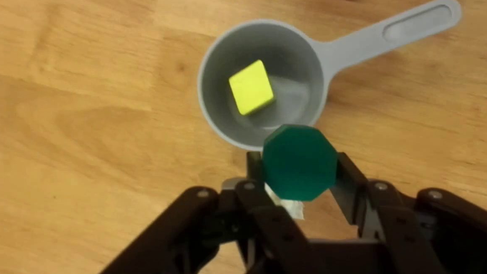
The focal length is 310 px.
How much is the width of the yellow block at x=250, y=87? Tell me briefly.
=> Around 29 mm, I'd say.
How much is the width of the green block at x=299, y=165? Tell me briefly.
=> Around 37 mm, I'd say.
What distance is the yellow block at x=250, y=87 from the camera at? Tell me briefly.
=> 225 mm from the camera.
